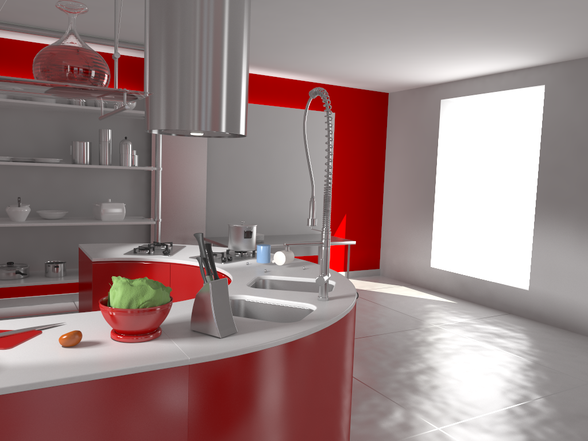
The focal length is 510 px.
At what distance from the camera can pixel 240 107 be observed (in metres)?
3.13

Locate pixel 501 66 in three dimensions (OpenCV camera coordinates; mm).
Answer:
(2140, -1589, 5249)

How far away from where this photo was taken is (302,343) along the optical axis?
176 centimetres

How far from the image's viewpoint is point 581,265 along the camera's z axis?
4.82 metres

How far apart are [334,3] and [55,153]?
3011mm

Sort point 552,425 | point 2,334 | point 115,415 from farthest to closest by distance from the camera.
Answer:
point 552,425
point 2,334
point 115,415

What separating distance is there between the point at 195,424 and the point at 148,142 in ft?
13.9

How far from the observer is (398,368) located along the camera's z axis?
3809 millimetres

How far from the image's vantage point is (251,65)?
5.64 meters

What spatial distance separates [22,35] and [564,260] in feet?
18.3

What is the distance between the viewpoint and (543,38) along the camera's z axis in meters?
4.17

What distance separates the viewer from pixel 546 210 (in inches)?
202

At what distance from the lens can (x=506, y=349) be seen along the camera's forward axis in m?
4.31

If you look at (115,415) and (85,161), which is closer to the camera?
(115,415)

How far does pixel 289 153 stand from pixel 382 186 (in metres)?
1.78

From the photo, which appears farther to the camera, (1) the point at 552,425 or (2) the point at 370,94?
(2) the point at 370,94

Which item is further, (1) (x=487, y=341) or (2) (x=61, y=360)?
(1) (x=487, y=341)

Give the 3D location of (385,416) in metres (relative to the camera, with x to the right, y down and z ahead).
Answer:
(0.55, 1.17, 3.04)

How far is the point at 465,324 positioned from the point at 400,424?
7.68 feet

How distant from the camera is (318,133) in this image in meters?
6.31

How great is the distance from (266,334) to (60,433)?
67 centimetres

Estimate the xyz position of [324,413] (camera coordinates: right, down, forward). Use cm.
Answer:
(12, 73, 192)

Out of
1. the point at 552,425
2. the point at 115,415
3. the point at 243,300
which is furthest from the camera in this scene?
the point at 552,425
